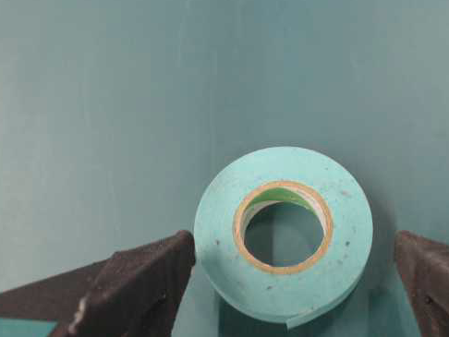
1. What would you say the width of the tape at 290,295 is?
~5.3 centimetres.
